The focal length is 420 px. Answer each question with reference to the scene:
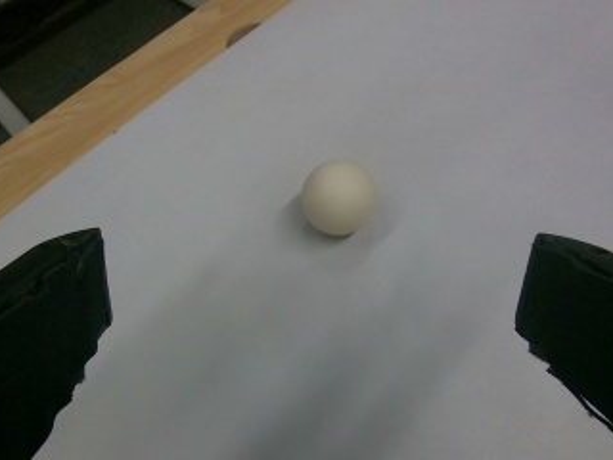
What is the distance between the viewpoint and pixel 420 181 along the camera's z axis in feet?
0.828

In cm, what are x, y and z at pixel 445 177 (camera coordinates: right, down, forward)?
(8.1, -3.1, 25.3)

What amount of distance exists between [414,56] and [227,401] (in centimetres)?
26.4

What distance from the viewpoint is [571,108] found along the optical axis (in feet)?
0.893

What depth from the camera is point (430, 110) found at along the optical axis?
0.921ft

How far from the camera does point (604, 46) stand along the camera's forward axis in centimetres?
29.7

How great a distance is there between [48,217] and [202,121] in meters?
0.122

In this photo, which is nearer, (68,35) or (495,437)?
(495,437)

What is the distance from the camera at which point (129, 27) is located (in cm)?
149.3

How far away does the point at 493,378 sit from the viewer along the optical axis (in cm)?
19.5

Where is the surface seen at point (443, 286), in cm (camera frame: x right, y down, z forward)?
(6.9, 2.9, 21.8)

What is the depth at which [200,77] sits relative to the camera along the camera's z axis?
1.046 ft

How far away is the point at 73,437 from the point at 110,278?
0.275 ft

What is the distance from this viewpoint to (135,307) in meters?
0.223

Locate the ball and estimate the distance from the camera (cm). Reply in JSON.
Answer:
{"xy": [336, 198], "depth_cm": 21.1}

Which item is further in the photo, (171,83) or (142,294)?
(171,83)

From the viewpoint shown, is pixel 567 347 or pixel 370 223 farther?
pixel 370 223

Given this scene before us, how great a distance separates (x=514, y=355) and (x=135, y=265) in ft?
0.668
